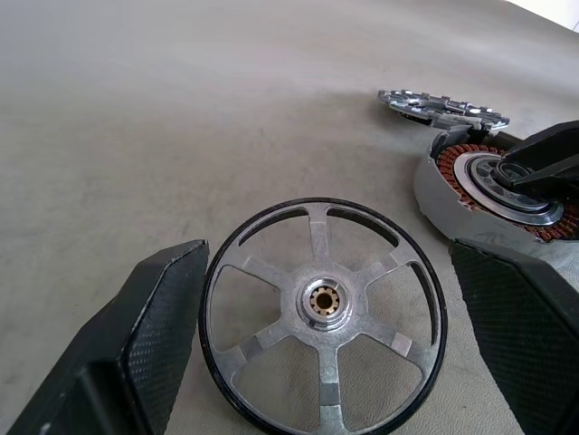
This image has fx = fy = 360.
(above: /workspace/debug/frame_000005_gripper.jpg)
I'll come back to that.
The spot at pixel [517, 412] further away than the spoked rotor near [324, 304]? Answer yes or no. no
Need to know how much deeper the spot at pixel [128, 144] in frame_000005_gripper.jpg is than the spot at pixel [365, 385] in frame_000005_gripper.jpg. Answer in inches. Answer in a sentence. From the camera, the spot at pixel [128, 144] in frame_000005_gripper.jpg is more distant than the spot at pixel [365, 385] in frame_000005_gripper.jpg by 3.4 in.
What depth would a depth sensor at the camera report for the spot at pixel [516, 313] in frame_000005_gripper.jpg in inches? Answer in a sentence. The scene depth at the spot at pixel [516, 313] in frame_000005_gripper.jpg is 2.9 in.
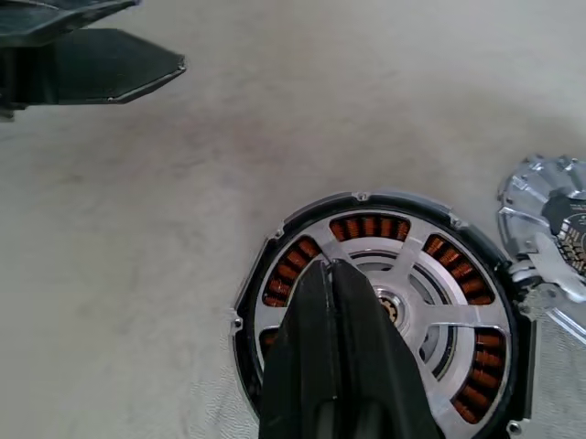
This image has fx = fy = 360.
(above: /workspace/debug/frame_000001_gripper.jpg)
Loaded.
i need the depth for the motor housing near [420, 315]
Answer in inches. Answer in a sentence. Along the camera's viewing axis, the motor housing near [420, 315] is 3.8 in out.
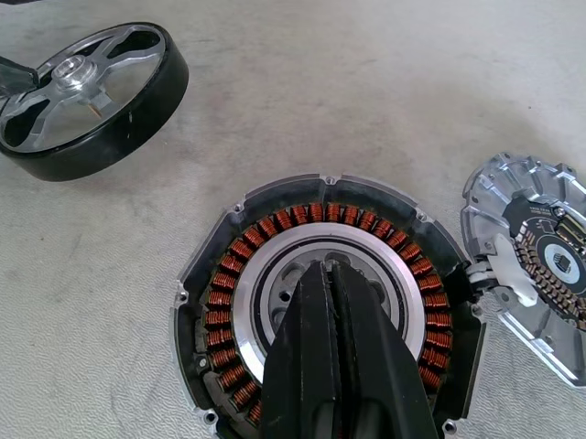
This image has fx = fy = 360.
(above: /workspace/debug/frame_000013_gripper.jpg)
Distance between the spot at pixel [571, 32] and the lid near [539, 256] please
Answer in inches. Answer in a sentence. The straight-line distance between the spot at pixel [571, 32] and the lid near [539, 256] is 7.2 in.
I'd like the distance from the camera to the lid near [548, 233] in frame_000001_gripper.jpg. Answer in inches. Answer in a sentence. The scene depth at the lid near [548, 233] in frame_000001_gripper.jpg is 5.2 in.
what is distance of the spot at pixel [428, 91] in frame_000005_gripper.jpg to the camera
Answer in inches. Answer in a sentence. Measured from the camera, the spot at pixel [428, 91] in frame_000005_gripper.jpg is 12.2 in away.
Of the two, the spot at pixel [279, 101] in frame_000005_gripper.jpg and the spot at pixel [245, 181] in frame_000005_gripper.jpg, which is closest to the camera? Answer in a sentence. Comparing the spot at pixel [279, 101] in frame_000005_gripper.jpg with the spot at pixel [245, 181] in frame_000005_gripper.jpg, the nearer to the camera is the spot at pixel [245, 181] in frame_000005_gripper.jpg.
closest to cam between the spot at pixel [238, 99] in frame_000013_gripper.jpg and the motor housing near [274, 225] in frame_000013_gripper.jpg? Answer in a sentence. In the comparison between the spot at pixel [238, 99] in frame_000013_gripper.jpg and the motor housing near [274, 225] in frame_000013_gripper.jpg, the closer to the camera is the motor housing near [274, 225] in frame_000013_gripper.jpg.
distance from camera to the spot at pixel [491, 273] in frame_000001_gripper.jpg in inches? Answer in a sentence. The depth of the spot at pixel [491, 273] in frame_000001_gripper.jpg is 4.0 in.
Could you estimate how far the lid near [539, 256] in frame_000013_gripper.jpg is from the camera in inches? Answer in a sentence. Measured from the camera, the lid near [539, 256] in frame_000013_gripper.jpg is 5.1 in away.
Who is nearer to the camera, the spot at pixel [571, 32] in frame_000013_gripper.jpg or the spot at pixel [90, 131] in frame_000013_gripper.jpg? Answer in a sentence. Out of the spot at pixel [571, 32] in frame_000013_gripper.jpg and the spot at pixel [90, 131] in frame_000013_gripper.jpg, closest to the camera is the spot at pixel [90, 131] in frame_000013_gripper.jpg.
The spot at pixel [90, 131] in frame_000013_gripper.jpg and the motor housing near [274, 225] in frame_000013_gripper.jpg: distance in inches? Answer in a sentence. In the real scene, the spot at pixel [90, 131] in frame_000013_gripper.jpg and the motor housing near [274, 225] in frame_000013_gripper.jpg are separated by 2.7 in, point to point.
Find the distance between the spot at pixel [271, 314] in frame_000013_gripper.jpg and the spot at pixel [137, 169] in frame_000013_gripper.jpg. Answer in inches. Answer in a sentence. The real-world distance between the spot at pixel [271, 314] in frame_000013_gripper.jpg and the spot at pixel [137, 169] in frame_000013_gripper.jpg is approximately 4.2 in.
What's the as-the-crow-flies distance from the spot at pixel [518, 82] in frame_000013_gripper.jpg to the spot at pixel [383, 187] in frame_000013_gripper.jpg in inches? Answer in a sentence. From the spot at pixel [518, 82] in frame_000013_gripper.jpg to the spot at pixel [383, 187] in frame_000013_gripper.jpg it is 5.4 in.
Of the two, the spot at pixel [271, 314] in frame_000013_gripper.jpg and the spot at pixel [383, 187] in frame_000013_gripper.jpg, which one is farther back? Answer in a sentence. Seen from the camera, of the spot at pixel [271, 314] in frame_000013_gripper.jpg and the spot at pixel [383, 187] in frame_000013_gripper.jpg the further one is the spot at pixel [383, 187] in frame_000013_gripper.jpg.
